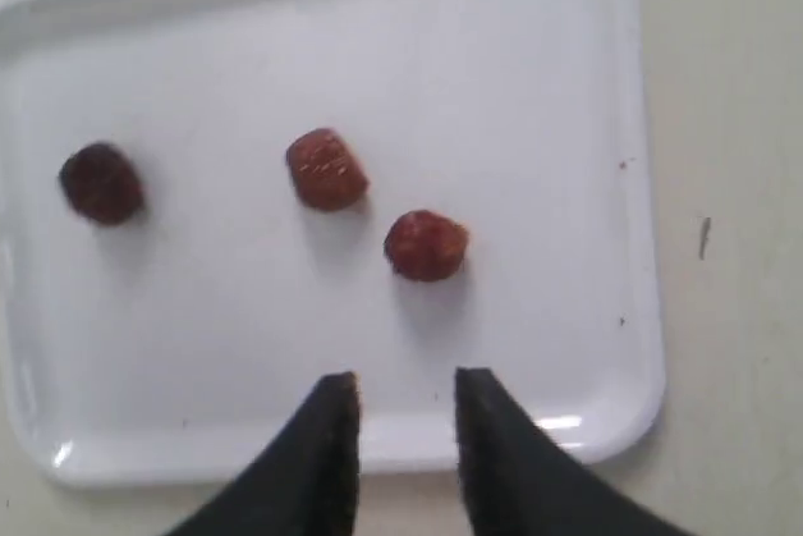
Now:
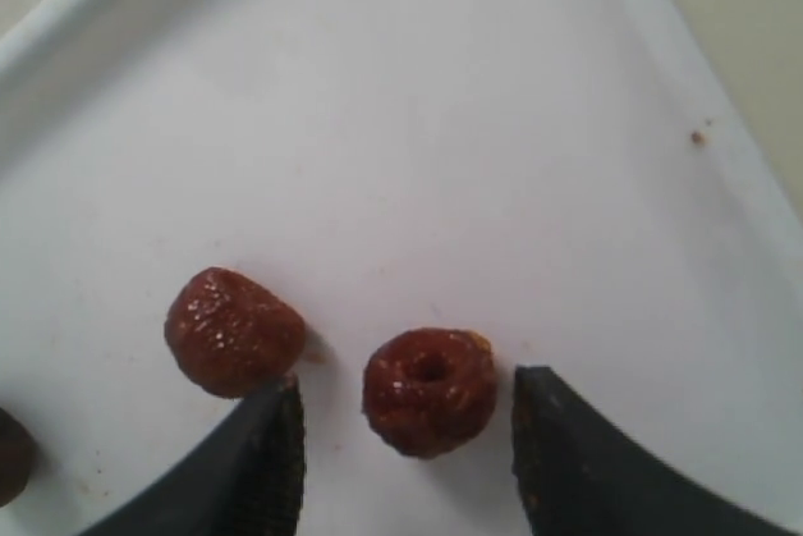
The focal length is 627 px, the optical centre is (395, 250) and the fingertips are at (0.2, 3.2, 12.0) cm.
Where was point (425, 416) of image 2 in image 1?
[421, 260]
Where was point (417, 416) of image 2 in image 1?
[417, 259]
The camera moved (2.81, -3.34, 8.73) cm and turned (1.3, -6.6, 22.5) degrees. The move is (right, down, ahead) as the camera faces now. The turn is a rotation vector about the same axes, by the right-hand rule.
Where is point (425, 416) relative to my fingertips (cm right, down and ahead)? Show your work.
Match in image 1: (421, 260)
Lens distortion: small
With the camera's turn undone = (421, 260) rotated by (-1.3, 6.6, -22.5) degrees = (497, 249)
Disparity in y = 249 − 416 = -167 px
Pixels from centre = 249 − 250 = -1 px
Depth = (focal length × move down − pixels from centre × move ahead) ÷ disparity = (627 × (-3.34) − (-1) × 8.73) ÷ (-167) = (-2094.18 − (-8.73)) ÷ (-167) = -2085.45 ÷ (-167) = 12.5 cm
Right of the camera = (x − centre x) × depth ÷ focal length = (425 − 395) × 12.5 ÷ 627 = 0.6 cm
Down from the camera = (y − centre y) × depth ÷ focal length = (416 − 250) × 12.5 ÷ 627 = 3.3 cm
Offset = (right, down, depth) − fingertips = (0.6, 3.3, 12.5) − (0.2, 3.2, 12.0) = (0.4, 0.1, 0.5) cm
Would closing now pinch that exact spot? yes
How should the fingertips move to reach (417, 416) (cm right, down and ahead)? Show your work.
Match in image 1: (417, 259)
Lens distortion: small
With the camera's turn undone = (417, 259) rotated by (-1.3, 6.6, -22.5) degrees = (493, 250)
Disparity in y = 250 − 416 = -166 px
Pixels from centre = 250 − 250 = 0 px
Depth = (focal length × move down − pixels from centre × move ahead) ÷ disparity = (627 × (-3.34) − 0 × 8.73) ÷ (-166) = (-2094.18 − 0) ÷ (-166) = -2094.18 ÷ (-166) = 12.6 cm
Right of the camera = (x − centre x) × depth ÷ focal length = (417 − 395) × 12.6 ÷ 627 = 0.4 cm
Down from the camera = (y − centre y) × depth ÷ focal length = (416 − 250) × 12.6 ÷ 627 = 3.3 cm
Offset = (right, down, depth) − fingertips = (0.4, 3.3, 12.6) − (0.2, 3.2, 12.0) = (0.2, 0.1, 0.6) cm
Would closing now pinch that exact spot? maybe
